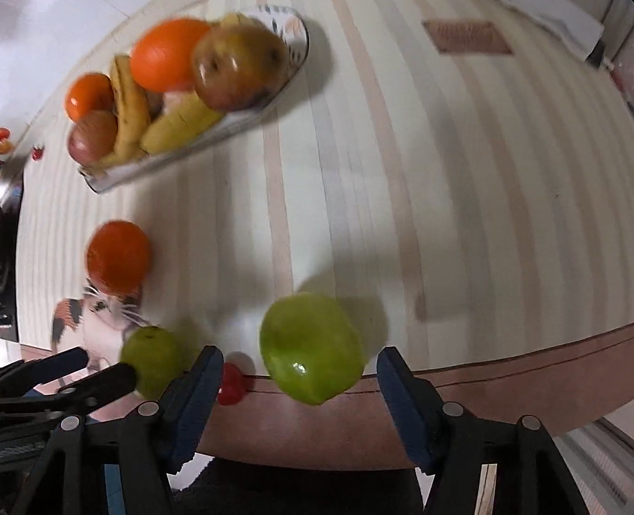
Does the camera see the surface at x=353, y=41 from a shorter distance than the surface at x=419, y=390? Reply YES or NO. NO
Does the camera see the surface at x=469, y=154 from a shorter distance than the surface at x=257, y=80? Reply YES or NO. NO
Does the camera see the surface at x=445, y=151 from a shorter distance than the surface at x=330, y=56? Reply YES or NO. YES
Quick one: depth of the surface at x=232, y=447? 18.7 cm
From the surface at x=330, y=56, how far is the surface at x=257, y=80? 10.0 cm
